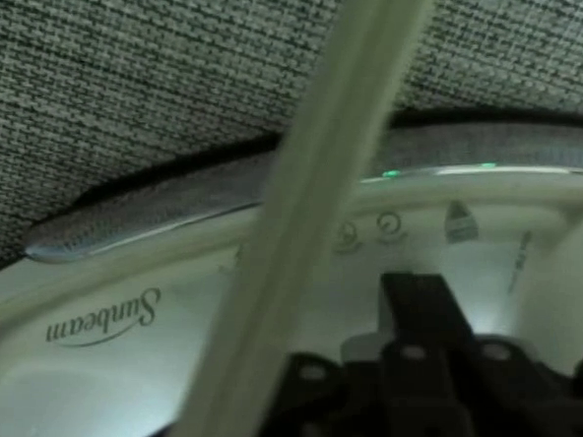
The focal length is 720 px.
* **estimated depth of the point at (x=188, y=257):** 18 cm
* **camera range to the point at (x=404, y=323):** 14 cm
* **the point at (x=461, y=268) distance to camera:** 18 cm
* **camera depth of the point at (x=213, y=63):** 19 cm
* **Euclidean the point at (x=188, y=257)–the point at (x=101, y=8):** 7 cm
